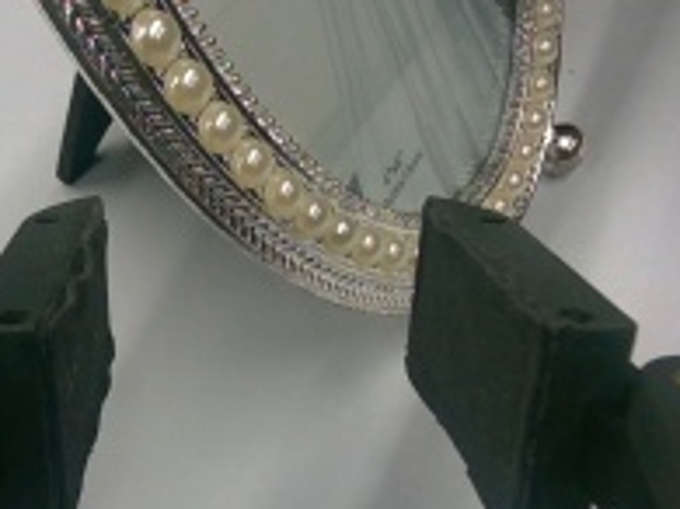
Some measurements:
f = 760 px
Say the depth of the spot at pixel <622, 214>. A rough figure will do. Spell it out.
Nineteen centimetres.
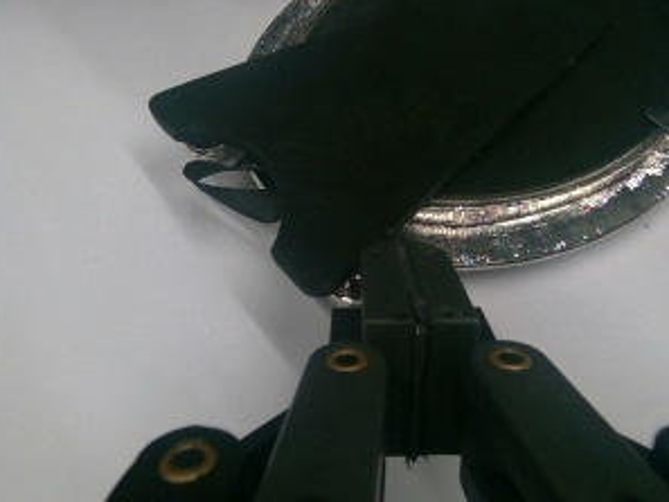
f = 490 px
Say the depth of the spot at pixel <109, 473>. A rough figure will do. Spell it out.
Ten centimetres.
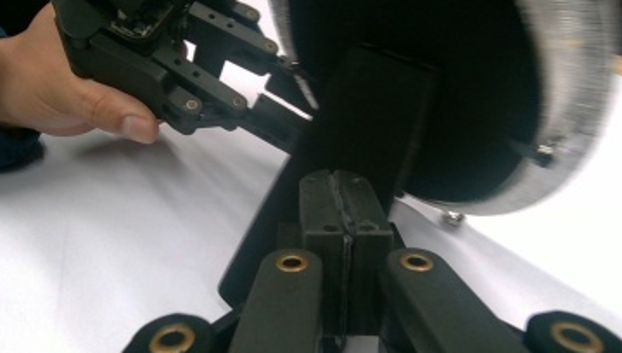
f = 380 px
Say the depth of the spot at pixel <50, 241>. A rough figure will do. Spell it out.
Twenty-one centimetres.
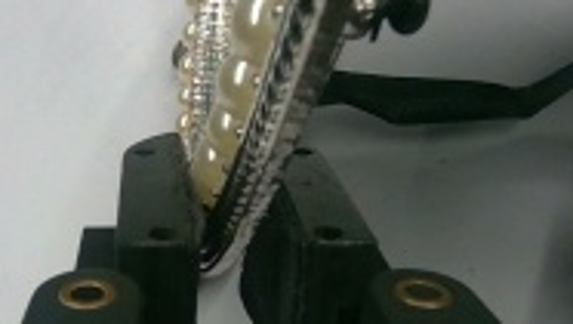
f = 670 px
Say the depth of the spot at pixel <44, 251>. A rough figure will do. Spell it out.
Fifteen centimetres.
